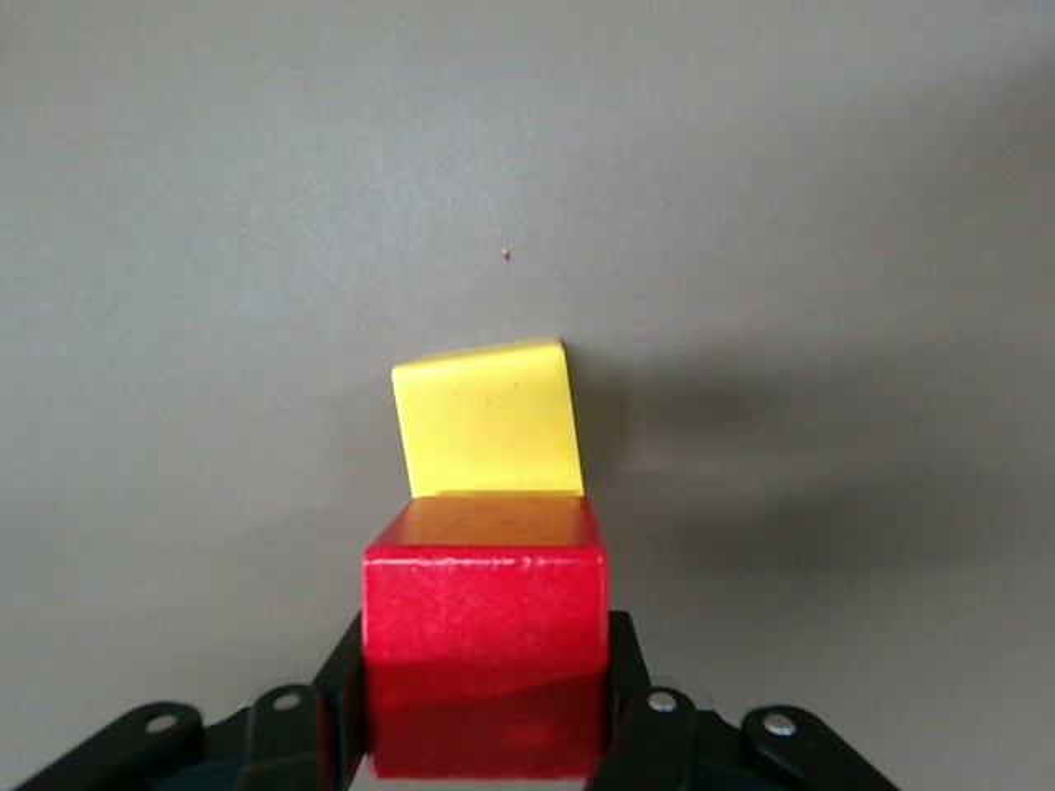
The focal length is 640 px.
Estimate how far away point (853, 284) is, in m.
0.22
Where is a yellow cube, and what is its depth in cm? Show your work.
Location: (488, 422)
Edge pixels: (403, 439), (574, 416)
Span in pixels = √((574 - 403)² + (439 - 416)²) = 173 px
Physical span ≈ 4.8 cm
Depth = focal length · physical span / span in pixels = 640 · 4.8 / 173 = 17.8 cm
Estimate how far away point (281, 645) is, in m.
0.24
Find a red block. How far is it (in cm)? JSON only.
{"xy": [485, 635], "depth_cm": 12.9}
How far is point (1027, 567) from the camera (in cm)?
23.2
